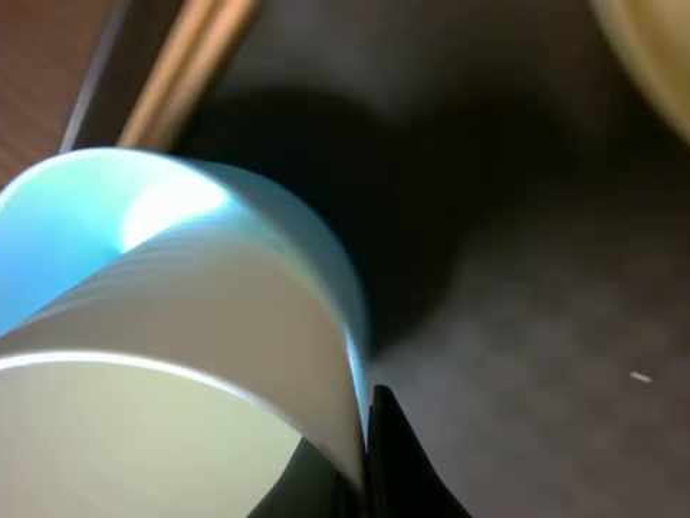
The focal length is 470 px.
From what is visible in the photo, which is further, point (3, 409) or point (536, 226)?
point (536, 226)

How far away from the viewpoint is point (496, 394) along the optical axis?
153 millimetres

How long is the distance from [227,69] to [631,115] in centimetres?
11.2

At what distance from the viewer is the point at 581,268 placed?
132 mm

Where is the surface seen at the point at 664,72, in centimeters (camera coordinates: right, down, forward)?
(7.4, -4.3, 10.5)

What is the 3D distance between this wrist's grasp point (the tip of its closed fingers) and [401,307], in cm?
6.2

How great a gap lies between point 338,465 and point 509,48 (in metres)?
0.107

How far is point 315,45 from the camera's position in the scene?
0.131 m

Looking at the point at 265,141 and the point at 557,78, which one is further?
the point at 265,141

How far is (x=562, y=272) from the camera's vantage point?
134 mm

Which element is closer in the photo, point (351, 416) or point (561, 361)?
point (351, 416)

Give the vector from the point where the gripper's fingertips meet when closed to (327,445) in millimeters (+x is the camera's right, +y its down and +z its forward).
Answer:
(-3, -7, -27)

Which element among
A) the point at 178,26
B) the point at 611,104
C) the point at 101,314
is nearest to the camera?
the point at 101,314

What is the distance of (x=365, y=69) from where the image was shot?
130 millimetres

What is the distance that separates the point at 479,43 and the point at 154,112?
9.9 cm

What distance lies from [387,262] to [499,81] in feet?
0.200

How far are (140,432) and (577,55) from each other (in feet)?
0.463

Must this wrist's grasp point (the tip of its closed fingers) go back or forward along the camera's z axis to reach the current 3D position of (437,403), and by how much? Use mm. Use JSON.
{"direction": "forward", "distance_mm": 66}

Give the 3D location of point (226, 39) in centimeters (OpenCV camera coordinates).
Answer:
(-3.4, -6.4, 13.5)

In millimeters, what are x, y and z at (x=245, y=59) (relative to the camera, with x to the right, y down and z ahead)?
(-30, -59, 138)

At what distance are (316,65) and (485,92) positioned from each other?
48 mm

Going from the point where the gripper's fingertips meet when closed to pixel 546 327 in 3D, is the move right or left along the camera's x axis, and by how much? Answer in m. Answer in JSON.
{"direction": "right", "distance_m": 0.061}

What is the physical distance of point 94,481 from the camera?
104 mm

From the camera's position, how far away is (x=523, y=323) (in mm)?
142

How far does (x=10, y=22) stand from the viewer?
0.156 m

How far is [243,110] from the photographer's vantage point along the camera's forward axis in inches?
5.63

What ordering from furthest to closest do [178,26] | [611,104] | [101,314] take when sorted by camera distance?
[178,26] → [611,104] → [101,314]
